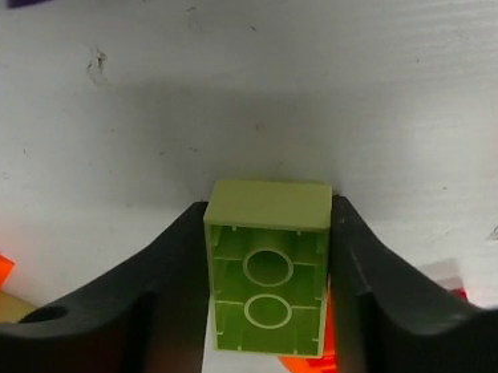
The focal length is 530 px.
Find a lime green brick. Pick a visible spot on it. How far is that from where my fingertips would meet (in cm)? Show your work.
Where the fingertips would meet: pixel (272, 209), depth ≈ 14.9 cm
Lime green brick: pixel (266, 227), depth ≈ 13.0 cm
Ahead = object depth - fingertip depth = 13.0 - 14.9 = -1.9 cm
Right of the fingertips ≈ -0.1 cm
Down from the fingertips ≈ 0.2 cm
Distance = √(ahead² + right² + down²) = √((-1.9)² + (-0.1)² + 0.2²) = 1.9 cm
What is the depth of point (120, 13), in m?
0.13
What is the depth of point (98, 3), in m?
0.13
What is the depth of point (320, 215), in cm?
13.1
